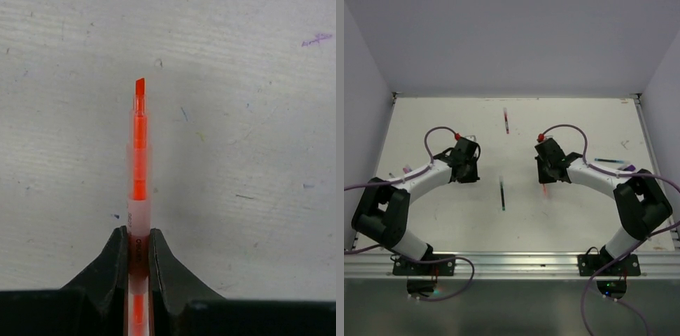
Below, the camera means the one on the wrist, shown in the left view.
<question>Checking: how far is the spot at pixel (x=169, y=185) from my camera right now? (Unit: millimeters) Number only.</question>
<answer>176</answer>
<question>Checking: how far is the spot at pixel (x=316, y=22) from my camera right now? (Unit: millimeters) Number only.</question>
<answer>154</answer>
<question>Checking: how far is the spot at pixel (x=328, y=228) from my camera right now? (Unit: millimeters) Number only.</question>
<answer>180</answer>
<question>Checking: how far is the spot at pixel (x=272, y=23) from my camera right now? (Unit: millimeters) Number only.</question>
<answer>154</answer>
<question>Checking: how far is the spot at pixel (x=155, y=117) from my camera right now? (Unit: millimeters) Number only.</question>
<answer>166</answer>
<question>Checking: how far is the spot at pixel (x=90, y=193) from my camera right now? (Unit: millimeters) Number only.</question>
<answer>178</answer>
